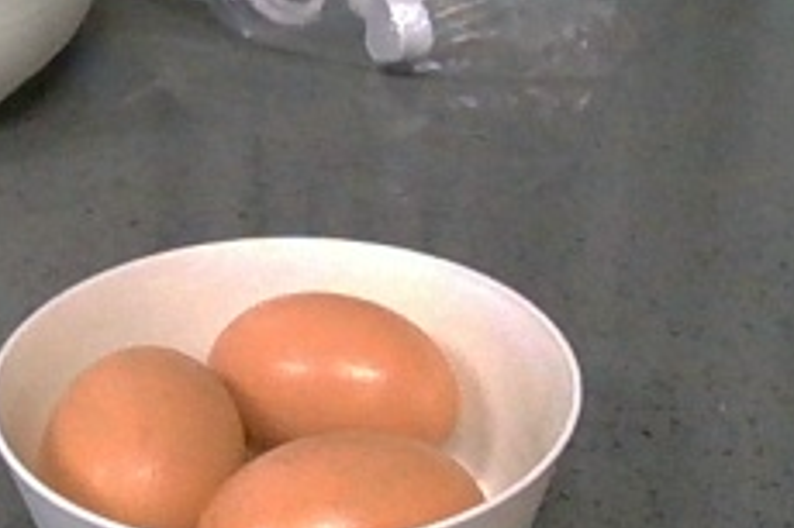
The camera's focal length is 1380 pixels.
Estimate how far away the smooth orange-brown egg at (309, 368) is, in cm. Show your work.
Actual span ≈ 5.2 cm
Opposite edges: (216, 372), (450, 363)
Span in pixels = √((450 - 216)² + (372 - 363)²) = 234 px
Distance from the camera = focal length · actual span / span in pixels = 1380 · 5.2 / 234 = 30.7 cm
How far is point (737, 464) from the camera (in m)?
0.331
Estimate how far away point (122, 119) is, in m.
0.538
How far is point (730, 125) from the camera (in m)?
0.525
